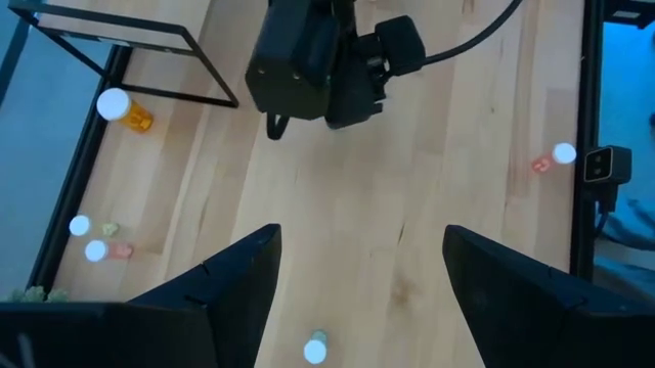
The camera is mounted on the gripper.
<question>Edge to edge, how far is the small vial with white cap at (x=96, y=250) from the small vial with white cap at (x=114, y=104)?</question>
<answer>approx. 0.163 m</answer>
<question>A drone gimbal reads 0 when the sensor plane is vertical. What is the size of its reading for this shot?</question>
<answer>approx. 77°</answer>
